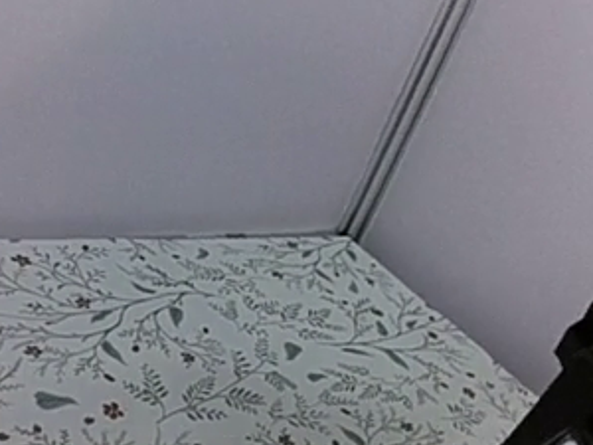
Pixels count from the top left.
<question>The point at (259, 355) to the point at (36, 58), how far?
(1) 53.4 centimeters
(2) 13.9 centimeters
(3) 21.7 centimeters
(4) 34.1 centimeters</question>
<answer>(4)</answer>
<question>The point at (196, 14) to the point at (139, 89), how far?
(1) 9.4 centimeters
(2) 31.0 centimeters
(3) 17.0 centimeters
(4) 5.2 centimeters</question>
<answer>(1)</answer>
<question>The point at (170, 444) to the point at (107, 36), how far?
(1) 15.2 centimeters
(2) 36.3 centimeters
(3) 55.9 centimeters
(4) 23.5 centimeters</question>
<answer>(2)</answer>
<question>How far is the point at (170, 444) from where the picture was taken?
(1) 12.6 centimeters
(2) 24.6 centimeters
(3) 48.0 centimeters</question>
<answer>(3)</answer>
<question>For my depth test, please say which of the point at (259, 355) and the point at (394, 58) is the farther object.
(1) the point at (259, 355)
(2) the point at (394, 58)</question>
<answer>(2)</answer>
<question>What depth would a depth sensor at the camera report for the point at (139, 89)?
(1) 37.6 centimeters
(2) 64.8 centimeters</question>
<answer>(2)</answer>
